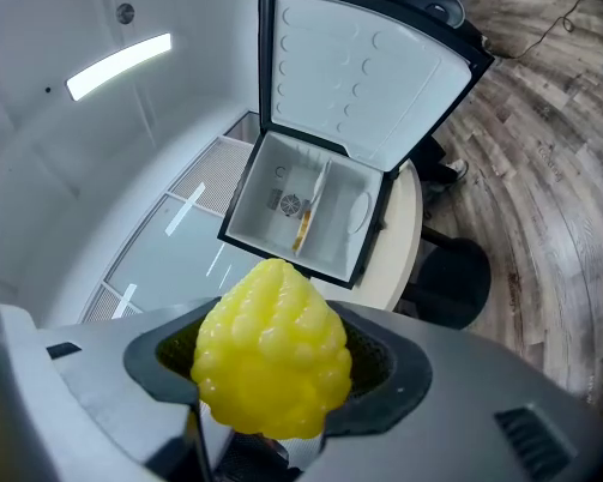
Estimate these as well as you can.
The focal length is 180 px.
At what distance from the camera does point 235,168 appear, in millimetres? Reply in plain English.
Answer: Seen from the camera, point 235,168 lies at a depth of 1864 mm.
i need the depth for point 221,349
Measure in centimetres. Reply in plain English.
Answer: The estimated depth of point 221,349 from the camera is 6.4 cm.
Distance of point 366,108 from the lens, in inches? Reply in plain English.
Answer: Point 366,108 appears at a camera distance of 13.2 in.
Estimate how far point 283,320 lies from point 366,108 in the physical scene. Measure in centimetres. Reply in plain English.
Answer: Between point 366,108 and point 283,320, the distance is 44.6 cm.
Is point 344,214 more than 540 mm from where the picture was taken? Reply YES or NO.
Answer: YES
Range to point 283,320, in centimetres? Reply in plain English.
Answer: The distance between the lens and point 283,320 is 7.5 cm.
